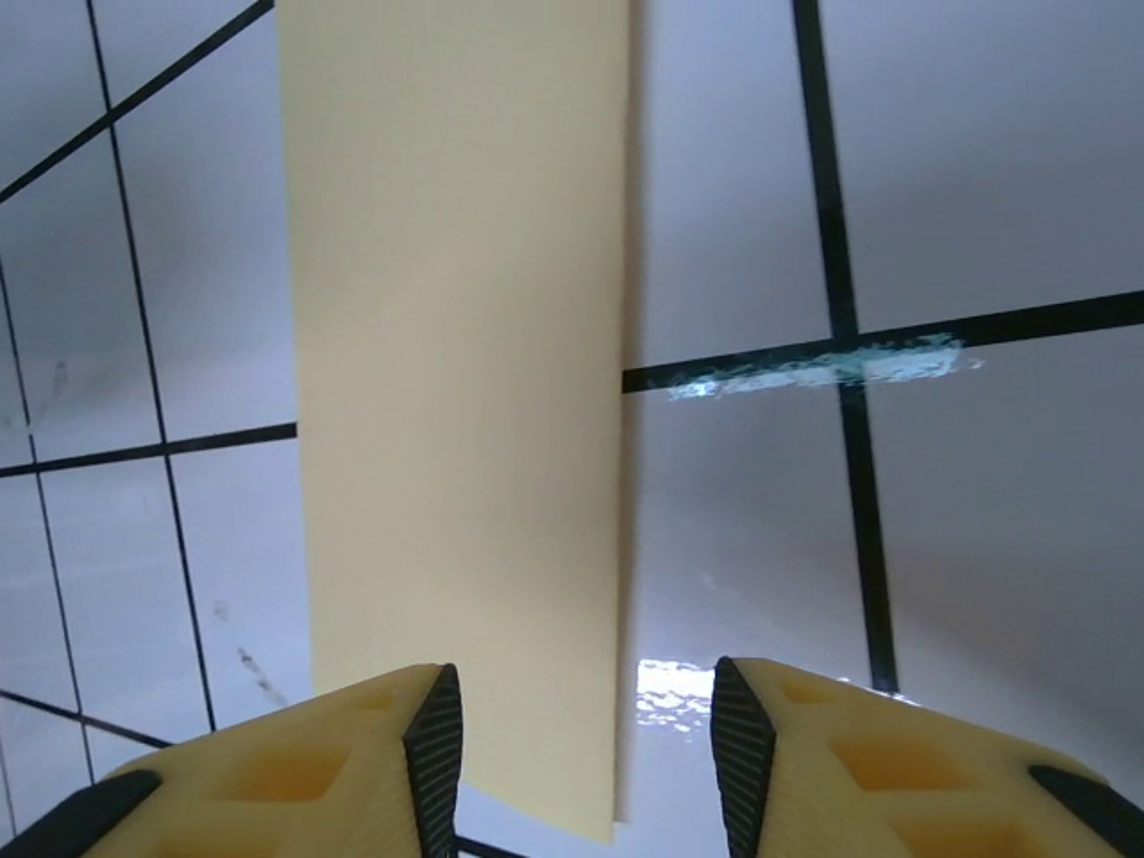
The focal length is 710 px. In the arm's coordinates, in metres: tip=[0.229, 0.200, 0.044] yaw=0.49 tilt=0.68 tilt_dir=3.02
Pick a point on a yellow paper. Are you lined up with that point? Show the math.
Yellow paper: at (454, 129)
Going straight down, the gripper lands at: (698, 618)
Offset right in the image ~ -0.049 m
Offset up in the image ~ 0.091 m
Image right, in the arm's axes = (cos(yaw), sin(yaw)) = (cos(0.49), sin(0.49)) = (0.882, 0.471)
Image up, in the arm's axes = (-sin(yaw), cos(yaw)) = (-0.471, 0.882)
Move = offset right * image right + offset up * image up = -0.049 * (0.882, 0.471) + 0.091 * (-0.471, 0.882) = (-0.086, 0.057) m
Target = tip + move = (0.229, 0.200) + (-0.086, 0.057) = (0.143, 0.257) m
Length of the move = sqrt((-0.086)**2 + 0.057**2) = 0.103 m
Lined up (within 0.02 m)? 0.103 >= 0.02, so no
